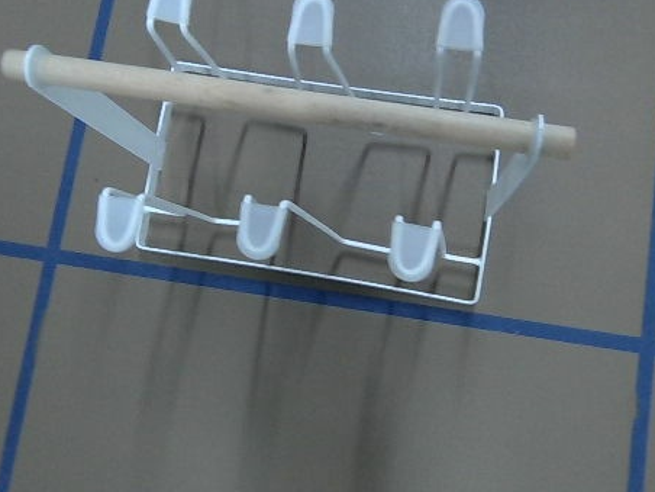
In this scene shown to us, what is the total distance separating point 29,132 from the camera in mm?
481

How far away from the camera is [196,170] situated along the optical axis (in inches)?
18.23

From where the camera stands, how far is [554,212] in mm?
438

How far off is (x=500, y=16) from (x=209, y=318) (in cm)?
28.7

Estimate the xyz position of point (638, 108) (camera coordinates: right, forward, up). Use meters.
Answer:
(0.207, 0.440, 0.092)

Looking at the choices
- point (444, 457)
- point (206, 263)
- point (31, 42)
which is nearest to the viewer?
point (444, 457)

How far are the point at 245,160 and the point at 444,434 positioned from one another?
0.22m

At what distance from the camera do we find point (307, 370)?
0.44 metres

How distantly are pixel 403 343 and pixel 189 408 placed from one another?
0.15 meters

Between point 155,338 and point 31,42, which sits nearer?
point 155,338

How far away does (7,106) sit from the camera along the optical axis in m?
0.48

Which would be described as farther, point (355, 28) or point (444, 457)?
point (355, 28)

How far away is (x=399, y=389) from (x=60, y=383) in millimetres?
226

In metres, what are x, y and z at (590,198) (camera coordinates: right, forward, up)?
(0.173, 0.437, 0.031)

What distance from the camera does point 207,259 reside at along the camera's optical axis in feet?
1.46

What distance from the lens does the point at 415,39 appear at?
461 millimetres

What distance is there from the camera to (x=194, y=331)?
0.45 m

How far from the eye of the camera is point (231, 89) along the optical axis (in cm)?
28.7

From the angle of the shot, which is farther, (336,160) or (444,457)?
(336,160)

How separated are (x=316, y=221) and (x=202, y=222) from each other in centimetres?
7.9

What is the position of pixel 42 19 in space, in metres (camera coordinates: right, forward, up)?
(-0.209, 0.490, 0.166)

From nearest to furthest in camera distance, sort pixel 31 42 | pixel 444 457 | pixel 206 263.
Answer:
pixel 444 457 < pixel 206 263 < pixel 31 42
